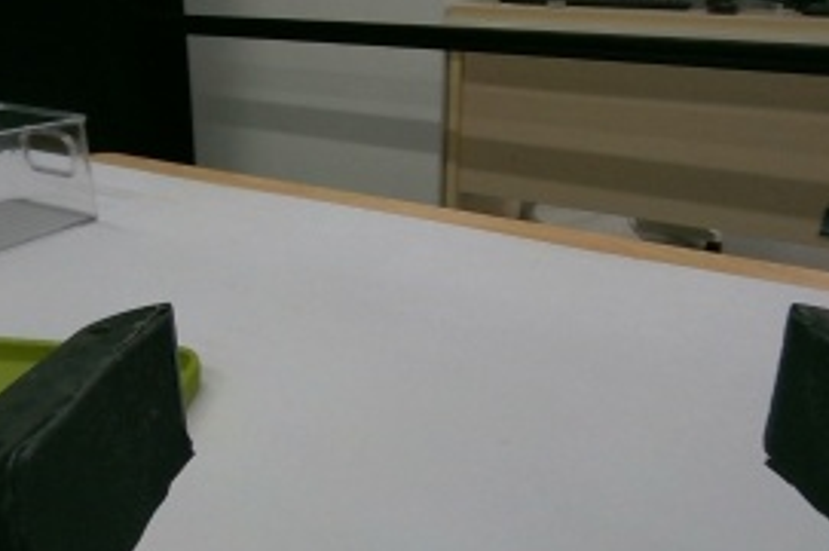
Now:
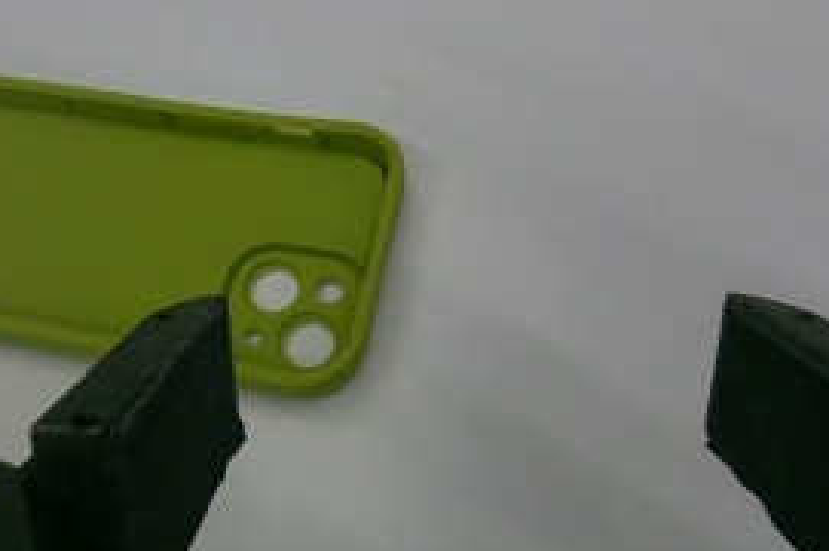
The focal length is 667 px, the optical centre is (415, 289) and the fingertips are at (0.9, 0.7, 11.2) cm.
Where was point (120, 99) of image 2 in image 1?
[20, 342]
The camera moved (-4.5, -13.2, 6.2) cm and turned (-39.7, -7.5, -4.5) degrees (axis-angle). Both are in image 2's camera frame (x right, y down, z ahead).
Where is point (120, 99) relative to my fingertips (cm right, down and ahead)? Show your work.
In image 1: (20, 342)
Lens distortion: small
With the camera's turn undone = (20, 342) rotated by (39.7, 7.5, 4.5) degrees = (76, -202)
Disparity in y = -202 − 99 = -301 px
Pixels from centre = -202 − 289 = -491 px
Depth = (focal length × move down − pixels from centre × move ahead) / disparity = (667 × (-13.2) − (-491) × 6.2) / (-301) = (-8804.4 − (-3044.2)) / (-301) = -5760.2 / (-301) = 19.1 cm
Right of the camera = (x − centre x) × depth / focal length = (120 − 415) × 19.1 / 667 = -8.4 cm
Down from the camera = (y − centre y) × depth / focal length = (99 − 289) × 19.1 / 667 = -5.4 cm
From the fingertips = (right, down, depth) − fingertips = (-8.4, -5.4, 19.1) − (0.9, 0.7, 11.2) = (-9.3, -6.1, 7.9) cm
Would the fingertips close on that exact spot? no
